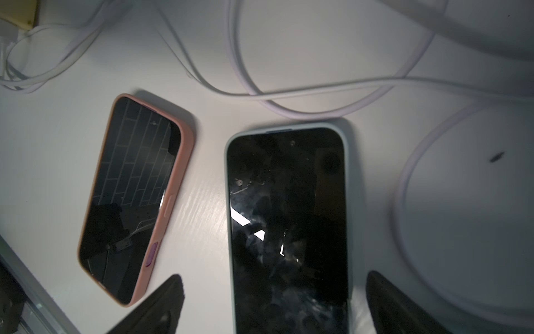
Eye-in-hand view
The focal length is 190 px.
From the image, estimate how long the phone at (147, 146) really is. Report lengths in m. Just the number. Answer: 0.147
